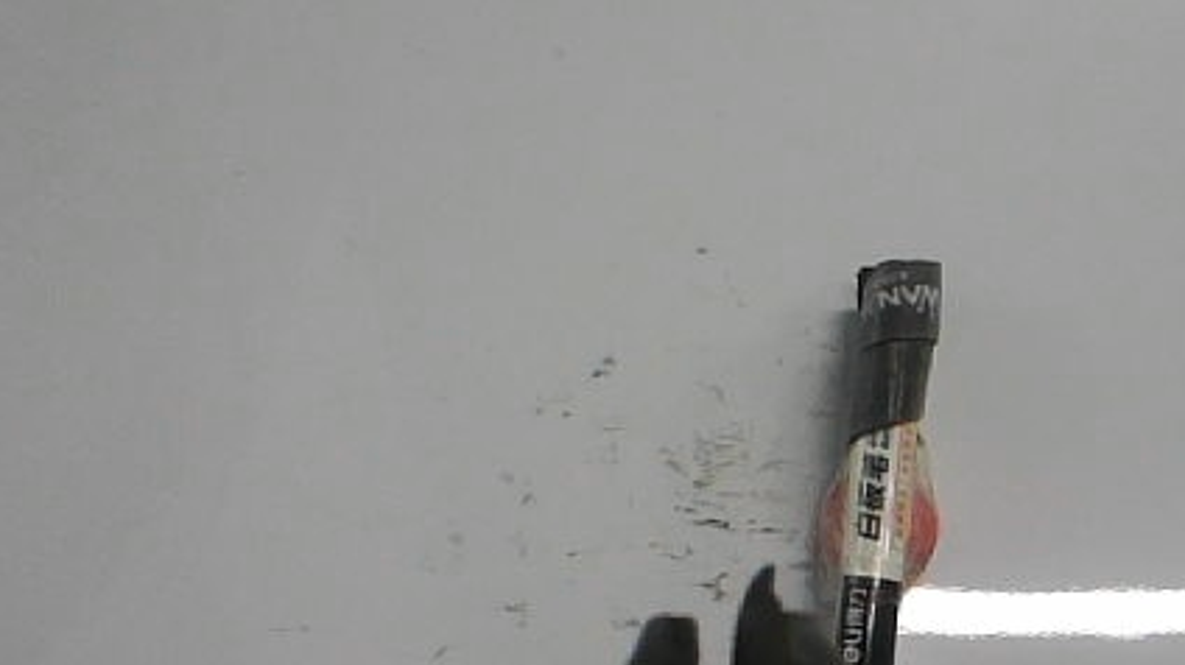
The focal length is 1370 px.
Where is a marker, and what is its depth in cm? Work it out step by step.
Position in the image: (878, 535)
Edge pixels: (837, 479), (929, 480)
Size in the image = √((929 − 837)² + (480 − 479)²) = 92 px
Physical size ≈ 2.3 cm
Depth = focal length × physical size ÷ size in the image = 1370 × 2.3 ÷ 92 = 34.2 cm
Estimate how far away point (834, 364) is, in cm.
36.3
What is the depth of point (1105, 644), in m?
0.35
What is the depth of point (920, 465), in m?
0.34
